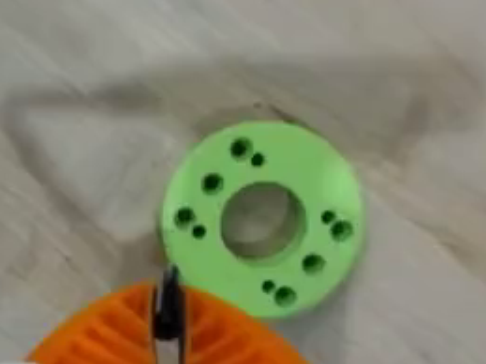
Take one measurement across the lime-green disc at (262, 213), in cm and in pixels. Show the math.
True span ≈ 8.7 cm
Edge pixels: (177, 172), (354, 258)
Span in the image = sqrt((354 - 177)^2 + (258 - 172)^2) = 197 px
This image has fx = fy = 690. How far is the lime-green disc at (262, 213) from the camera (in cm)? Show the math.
Depth = focal length * true span / span in the image = 690 * 8.7 / 197 = 30.5 cm
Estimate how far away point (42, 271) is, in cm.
32.6
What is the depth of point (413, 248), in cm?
32.2
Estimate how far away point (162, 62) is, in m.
0.303
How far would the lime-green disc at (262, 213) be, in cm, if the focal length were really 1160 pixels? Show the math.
Depth = focal length * true span / span in the image = 1160 * 8.7 / 197 = 51.2 cm
